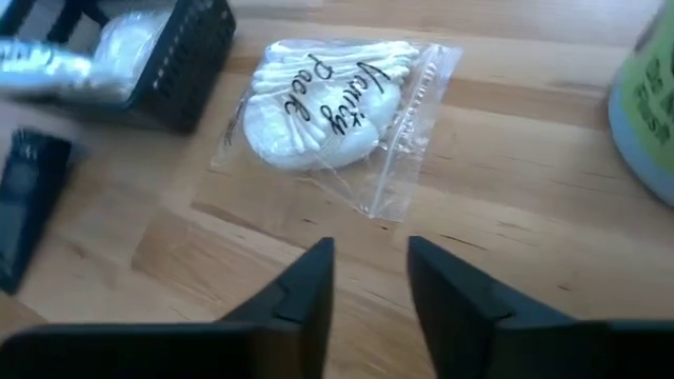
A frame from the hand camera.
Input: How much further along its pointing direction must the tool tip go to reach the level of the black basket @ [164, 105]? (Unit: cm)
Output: Approximately 8.8 cm.
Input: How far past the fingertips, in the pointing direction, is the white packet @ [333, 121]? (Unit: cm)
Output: Still 5.8 cm.
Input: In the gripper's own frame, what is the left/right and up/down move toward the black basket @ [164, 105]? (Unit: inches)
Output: The in-plane displacement from the gripper axis to the black basket @ [164, 105] amounts to 4.1 in to the left and 1.3 in up.
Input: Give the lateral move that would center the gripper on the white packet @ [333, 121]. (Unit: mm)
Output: 15 mm to the left.
